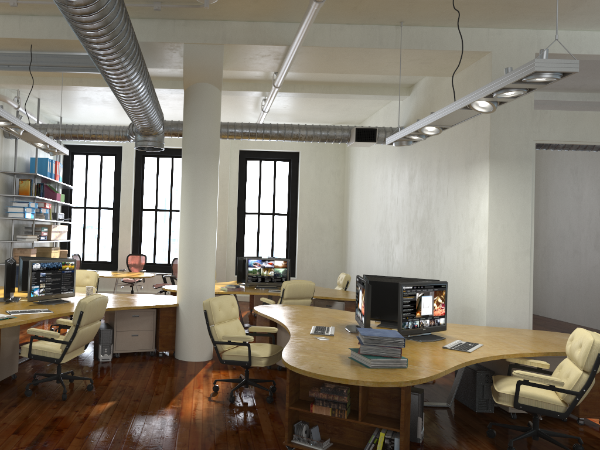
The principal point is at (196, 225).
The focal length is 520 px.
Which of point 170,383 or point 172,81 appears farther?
point 172,81

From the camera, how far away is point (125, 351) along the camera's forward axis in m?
6.95

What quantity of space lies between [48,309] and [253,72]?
17.0ft

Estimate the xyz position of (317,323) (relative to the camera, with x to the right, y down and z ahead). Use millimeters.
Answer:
(1350, 1095, 5764)

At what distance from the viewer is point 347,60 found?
7.10 meters

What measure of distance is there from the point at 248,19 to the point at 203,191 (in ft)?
7.44

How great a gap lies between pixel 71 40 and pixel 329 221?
8763 millimetres

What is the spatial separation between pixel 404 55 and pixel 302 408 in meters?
5.02

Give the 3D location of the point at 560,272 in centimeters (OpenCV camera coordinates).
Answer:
(843, 111, 1203)

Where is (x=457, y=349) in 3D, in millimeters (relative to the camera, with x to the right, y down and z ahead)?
(2306, 1097, 4578)

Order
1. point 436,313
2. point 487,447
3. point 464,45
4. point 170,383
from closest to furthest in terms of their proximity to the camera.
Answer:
point 487,447
point 436,313
point 170,383
point 464,45

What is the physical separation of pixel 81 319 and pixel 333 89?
21.3ft

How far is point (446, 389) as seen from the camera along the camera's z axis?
599cm

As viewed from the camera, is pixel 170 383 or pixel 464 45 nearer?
pixel 170 383

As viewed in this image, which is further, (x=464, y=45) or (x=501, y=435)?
(x=464, y=45)

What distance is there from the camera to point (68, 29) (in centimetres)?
671

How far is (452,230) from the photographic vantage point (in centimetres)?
749

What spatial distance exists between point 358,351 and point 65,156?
36.9 feet

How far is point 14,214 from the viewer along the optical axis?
10207mm

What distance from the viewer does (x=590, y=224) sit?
11.1 m

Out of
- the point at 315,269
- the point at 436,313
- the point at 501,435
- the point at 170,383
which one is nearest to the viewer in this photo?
the point at 501,435

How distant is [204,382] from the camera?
593 centimetres

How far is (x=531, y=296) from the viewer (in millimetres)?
6550
